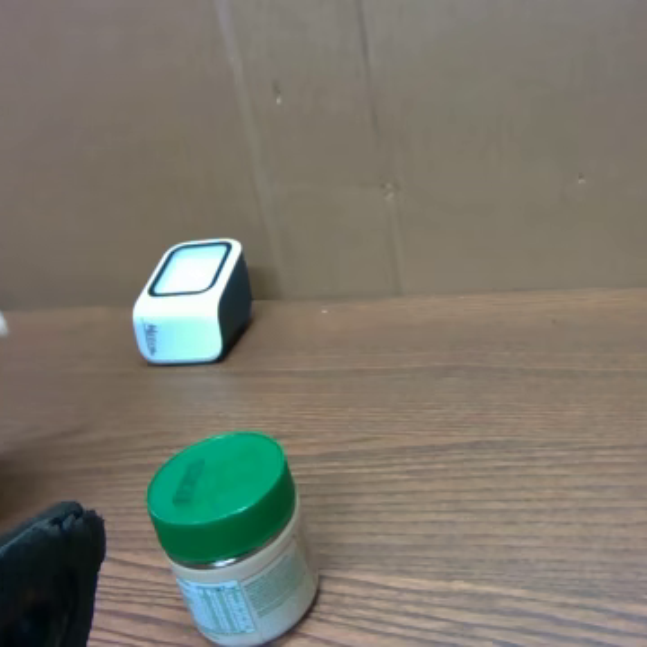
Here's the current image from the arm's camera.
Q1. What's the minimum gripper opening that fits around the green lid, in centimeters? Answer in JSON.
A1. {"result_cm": 6.1}

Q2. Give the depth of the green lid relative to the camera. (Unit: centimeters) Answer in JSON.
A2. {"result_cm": 26.3}

